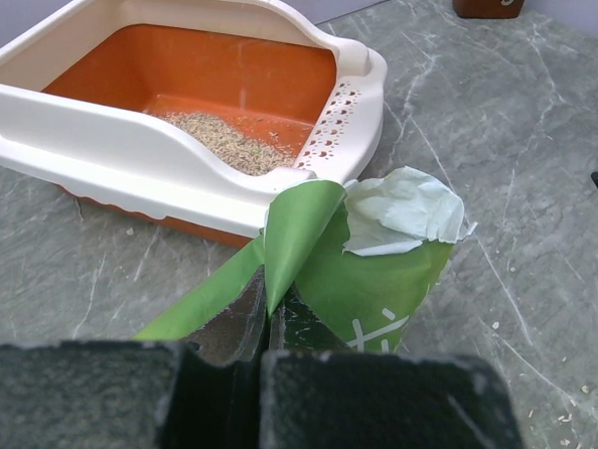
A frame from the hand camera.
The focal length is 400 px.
depth of the spot at pixel (462, 16) = 71.3 cm
distance from the spot at pixel (78, 187) to the spot at pixel (310, 226) = 31.8 cm
the spot at pixel (273, 41)/the spot at pixel (79, 111) closer to camera = The spot at pixel (79, 111)
range to the spot at pixel (412, 88) = 59.2 cm
